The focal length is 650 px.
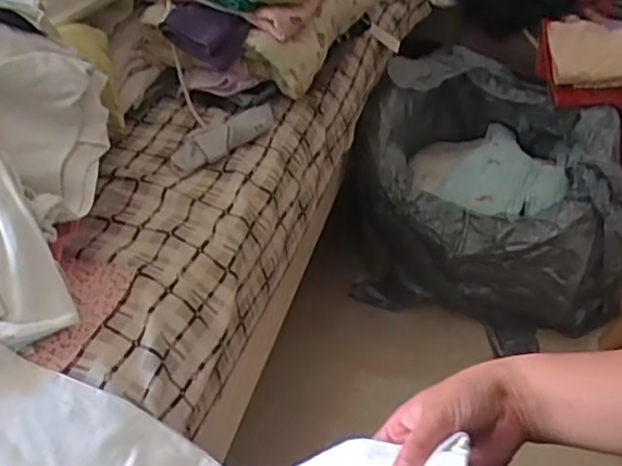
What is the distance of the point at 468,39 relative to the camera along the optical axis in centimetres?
150.2

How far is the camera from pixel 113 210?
0.798 metres

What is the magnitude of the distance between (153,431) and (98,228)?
0.912ft

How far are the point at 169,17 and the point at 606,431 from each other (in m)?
0.744

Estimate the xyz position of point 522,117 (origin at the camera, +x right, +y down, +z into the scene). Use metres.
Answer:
(0.485, -0.265, 1.470)

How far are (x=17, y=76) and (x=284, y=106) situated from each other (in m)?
0.383

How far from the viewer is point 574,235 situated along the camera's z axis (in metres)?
1.200

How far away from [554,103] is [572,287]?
1.471 feet

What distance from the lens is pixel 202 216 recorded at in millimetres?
788

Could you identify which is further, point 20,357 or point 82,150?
point 82,150

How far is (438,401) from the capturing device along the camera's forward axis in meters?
0.430

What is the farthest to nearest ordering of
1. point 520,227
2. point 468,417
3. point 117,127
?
point 520,227, point 117,127, point 468,417

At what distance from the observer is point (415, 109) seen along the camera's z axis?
4.670 ft

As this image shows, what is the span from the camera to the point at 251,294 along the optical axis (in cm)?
79.9

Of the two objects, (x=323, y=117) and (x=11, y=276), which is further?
(x=323, y=117)

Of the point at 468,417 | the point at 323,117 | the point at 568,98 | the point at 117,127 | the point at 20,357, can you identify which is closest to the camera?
the point at 468,417

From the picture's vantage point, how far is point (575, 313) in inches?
50.70

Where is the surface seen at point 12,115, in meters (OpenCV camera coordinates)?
(-0.318, -0.126, 0.718)

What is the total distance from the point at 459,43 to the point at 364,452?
4.117 ft

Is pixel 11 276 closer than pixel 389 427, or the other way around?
pixel 389 427

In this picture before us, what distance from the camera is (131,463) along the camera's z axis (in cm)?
55.8

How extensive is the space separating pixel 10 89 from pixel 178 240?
23.7cm

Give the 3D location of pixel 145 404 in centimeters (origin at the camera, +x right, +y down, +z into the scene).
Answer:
(-15.3, 15.9, 61.3)
